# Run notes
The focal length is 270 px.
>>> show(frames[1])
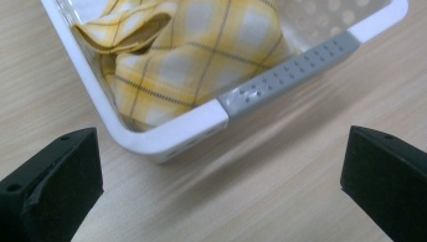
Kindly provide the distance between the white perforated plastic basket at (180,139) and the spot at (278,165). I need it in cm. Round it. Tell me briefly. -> My estimate is 10cm.
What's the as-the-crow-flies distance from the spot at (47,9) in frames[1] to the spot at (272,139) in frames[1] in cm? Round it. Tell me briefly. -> I'd say 16cm.
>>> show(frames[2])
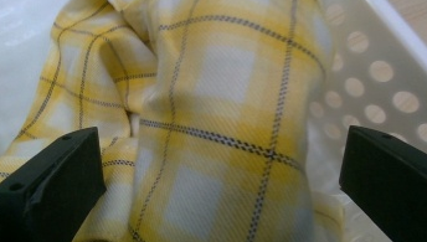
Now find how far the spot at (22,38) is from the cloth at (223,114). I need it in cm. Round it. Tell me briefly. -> They're about 15cm apart.
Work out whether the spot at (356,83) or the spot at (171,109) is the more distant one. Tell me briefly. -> I think the spot at (356,83).
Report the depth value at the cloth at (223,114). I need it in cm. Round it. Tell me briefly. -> I'd say 6cm.
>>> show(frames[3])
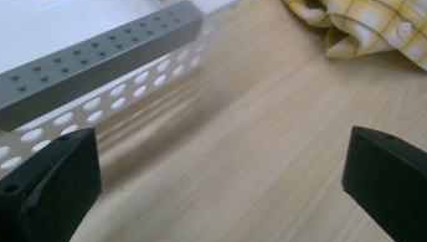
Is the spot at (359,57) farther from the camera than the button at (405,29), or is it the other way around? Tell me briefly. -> It would be the spot at (359,57).
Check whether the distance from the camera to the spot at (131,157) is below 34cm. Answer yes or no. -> Yes
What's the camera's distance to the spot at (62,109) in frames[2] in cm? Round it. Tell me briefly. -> Roughly 13cm from the viewpoint.
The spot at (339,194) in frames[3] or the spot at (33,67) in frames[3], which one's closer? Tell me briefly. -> The spot at (33,67) in frames[3] is closest.
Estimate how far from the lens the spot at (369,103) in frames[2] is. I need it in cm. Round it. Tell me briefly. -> It's about 12cm away.
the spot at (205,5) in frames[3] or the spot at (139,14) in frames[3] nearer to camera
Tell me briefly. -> The spot at (205,5) in frames[3], I think.
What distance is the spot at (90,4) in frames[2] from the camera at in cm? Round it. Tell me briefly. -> Depth: 14cm.
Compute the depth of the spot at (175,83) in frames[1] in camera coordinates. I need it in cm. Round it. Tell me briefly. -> That's 13cm.
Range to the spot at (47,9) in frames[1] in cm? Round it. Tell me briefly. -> Close to 13cm.
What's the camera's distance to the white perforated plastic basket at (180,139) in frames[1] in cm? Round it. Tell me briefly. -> Roughly 11cm from the viewpoint.
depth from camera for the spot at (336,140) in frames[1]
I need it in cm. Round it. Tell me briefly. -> The depth is 20cm.
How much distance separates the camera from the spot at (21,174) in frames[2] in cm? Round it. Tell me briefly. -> The depth is 6cm.
